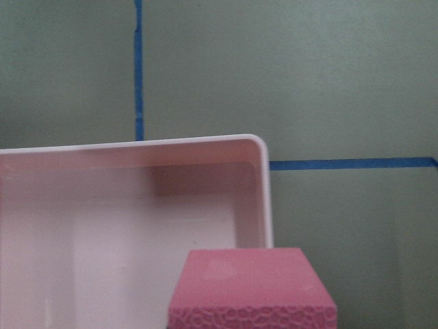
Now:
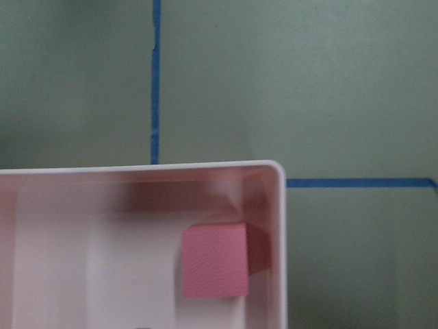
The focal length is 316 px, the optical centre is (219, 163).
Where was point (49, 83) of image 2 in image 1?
[32, 70]
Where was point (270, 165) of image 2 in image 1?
[251, 139]
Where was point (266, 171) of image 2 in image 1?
[249, 147]
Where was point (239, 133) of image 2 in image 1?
[227, 114]
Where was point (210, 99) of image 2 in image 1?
[196, 79]
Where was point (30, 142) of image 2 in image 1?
[14, 130]
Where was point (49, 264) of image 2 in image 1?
[35, 255]
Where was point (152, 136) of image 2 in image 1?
[137, 120]
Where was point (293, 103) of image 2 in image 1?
[284, 80]
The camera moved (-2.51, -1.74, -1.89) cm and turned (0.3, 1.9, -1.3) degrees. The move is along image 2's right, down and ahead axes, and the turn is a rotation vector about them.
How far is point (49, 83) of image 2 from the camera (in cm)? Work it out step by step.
In image 1: (32, 70)
Lens distortion: small
With the camera's turn undone = (32, 70) rotated by (-0.3, -1.9, 1.3) degrees = (20, 65)
Parallax in x = 20 - 49 = -29 px
Pixels from centre = 20 - 219 = -199 px
Depth = (focal length * move right - pixels from centre * move ahead) / parallax = (316 * (-2.51) - (-199) * (-1.89)) / (-29) = (-793.16 - 376.11) / (-29) = -1169.27 / (-29) = 40.3 cm
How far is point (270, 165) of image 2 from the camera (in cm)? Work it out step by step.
In image 1: (251, 139)
Lens distortion: small
With the camera's turn undone = (251, 139) rotated by (-0.3, -1.9, 1.3) degrees = (241, 141)
Parallax in x = 241 - 270 = -29 px
Pixels from centre = 241 - 219 = 22 px
Depth = (focal length * move right - pixels from centre * move ahead) / parallax = (316 * (-2.51) - 22 * (-1.89)) / (-29) = (-793.16 - (-41.58)) / (-29) = -751.58 / (-29) = 25.9 cm
